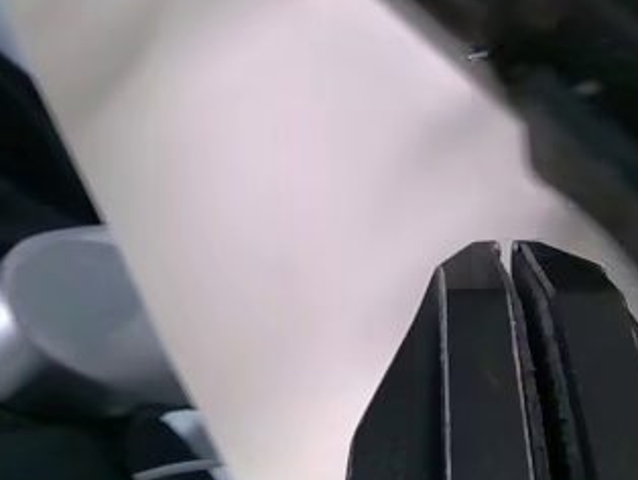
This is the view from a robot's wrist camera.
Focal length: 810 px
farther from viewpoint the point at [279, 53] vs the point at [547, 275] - The point at [279, 53].
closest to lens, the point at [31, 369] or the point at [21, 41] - The point at [21, 41].
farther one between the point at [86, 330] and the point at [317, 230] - The point at [86, 330].
